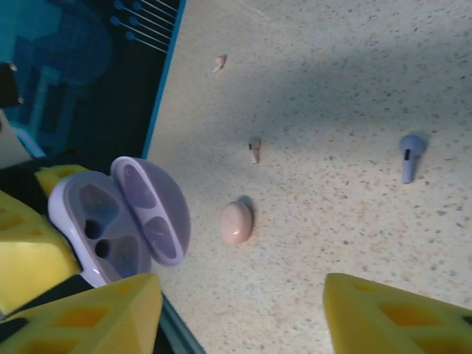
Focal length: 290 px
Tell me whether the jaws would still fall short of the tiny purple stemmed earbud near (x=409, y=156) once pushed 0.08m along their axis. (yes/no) Yes.
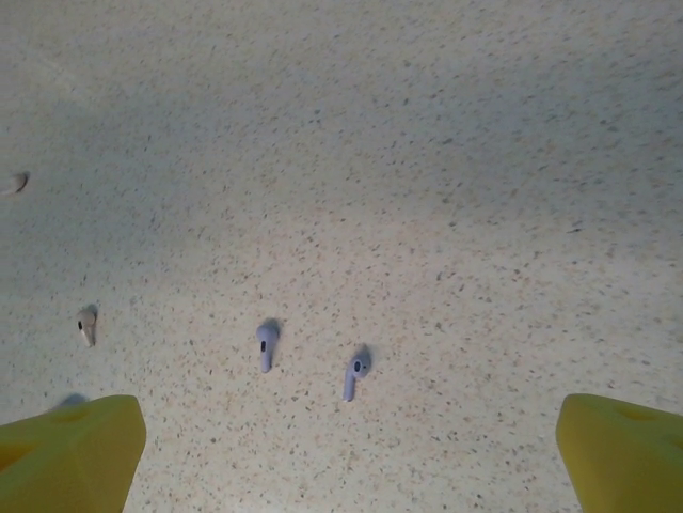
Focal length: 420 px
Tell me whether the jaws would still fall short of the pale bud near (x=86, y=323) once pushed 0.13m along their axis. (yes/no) Yes.
